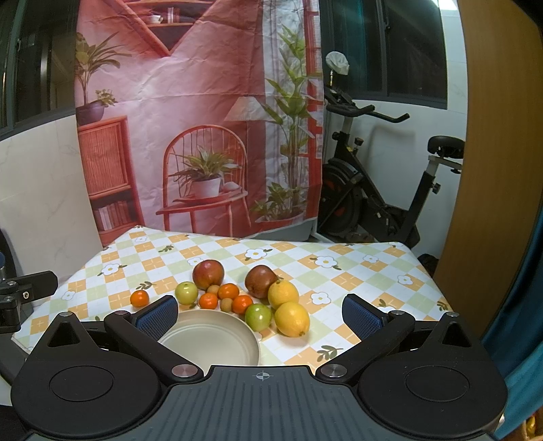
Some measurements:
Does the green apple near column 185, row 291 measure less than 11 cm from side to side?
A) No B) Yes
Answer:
B)
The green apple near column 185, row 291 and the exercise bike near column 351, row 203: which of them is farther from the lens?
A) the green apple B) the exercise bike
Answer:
B)
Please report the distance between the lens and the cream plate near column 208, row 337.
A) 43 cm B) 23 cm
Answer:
A)
